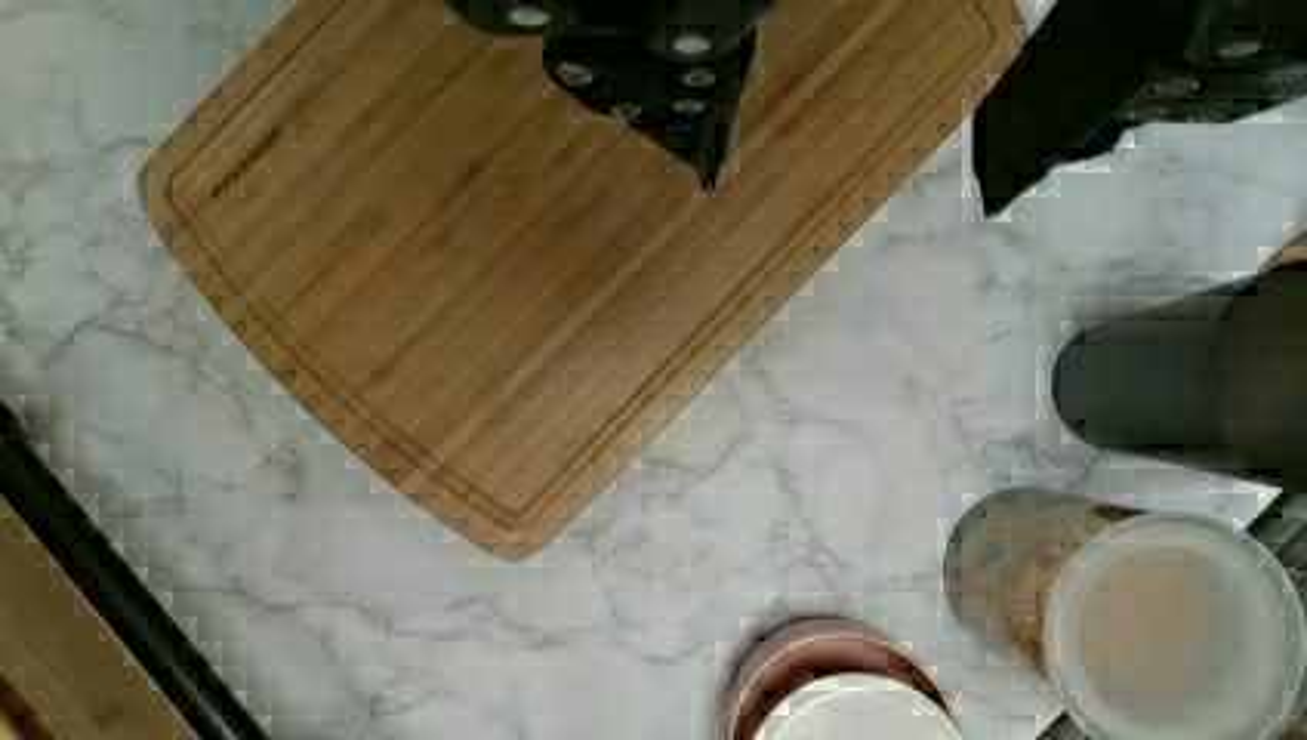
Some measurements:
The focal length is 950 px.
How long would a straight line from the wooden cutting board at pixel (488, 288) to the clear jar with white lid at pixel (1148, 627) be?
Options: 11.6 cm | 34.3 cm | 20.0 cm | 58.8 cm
34.3 cm

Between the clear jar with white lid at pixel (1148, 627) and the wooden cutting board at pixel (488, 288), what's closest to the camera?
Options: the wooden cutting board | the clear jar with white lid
the clear jar with white lid

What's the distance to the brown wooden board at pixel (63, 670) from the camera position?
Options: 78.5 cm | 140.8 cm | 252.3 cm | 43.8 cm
43.8 cm

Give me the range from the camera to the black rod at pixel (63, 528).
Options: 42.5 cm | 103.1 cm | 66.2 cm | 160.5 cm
42.5 cm

